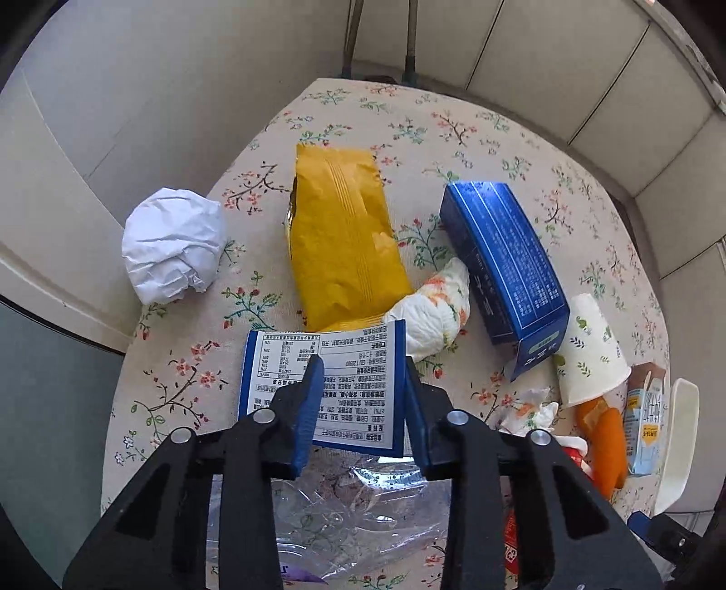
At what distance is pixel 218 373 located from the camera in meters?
0.15

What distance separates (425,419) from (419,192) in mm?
186

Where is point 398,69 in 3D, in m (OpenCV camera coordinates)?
(0.108, -0.700, 0.647)

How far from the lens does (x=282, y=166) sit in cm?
21.3

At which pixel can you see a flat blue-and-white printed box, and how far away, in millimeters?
(344,376), 115 millimeters

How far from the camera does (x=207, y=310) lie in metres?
0.16

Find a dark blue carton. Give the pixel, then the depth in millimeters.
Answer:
[507, 268], 156 millimeters

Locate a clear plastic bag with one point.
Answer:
(336,508)

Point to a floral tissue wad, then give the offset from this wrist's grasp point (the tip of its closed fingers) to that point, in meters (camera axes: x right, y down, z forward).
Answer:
(435,312), offset (0.041, -0.026, 0.022)

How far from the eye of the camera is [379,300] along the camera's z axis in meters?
0.17

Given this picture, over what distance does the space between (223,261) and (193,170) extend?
25.4 cm

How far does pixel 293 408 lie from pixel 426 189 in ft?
0.65

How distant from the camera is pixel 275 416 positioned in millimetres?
75

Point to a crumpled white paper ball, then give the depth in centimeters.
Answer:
[174,245], 12.3 centimeters

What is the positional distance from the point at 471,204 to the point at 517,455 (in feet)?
0.49

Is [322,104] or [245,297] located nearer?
[245,297]

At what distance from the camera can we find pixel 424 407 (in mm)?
83

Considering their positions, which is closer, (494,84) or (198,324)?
(198,324)

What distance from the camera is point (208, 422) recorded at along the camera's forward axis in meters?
0.14

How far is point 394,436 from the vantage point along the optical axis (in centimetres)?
9.5

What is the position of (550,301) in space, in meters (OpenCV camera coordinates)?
(0.123, 0.003, 0.154)

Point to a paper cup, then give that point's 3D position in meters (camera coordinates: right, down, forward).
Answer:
(590, 349), at (0.170, 0.040, 0.156)

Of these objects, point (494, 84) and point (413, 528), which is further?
point (494, 84)
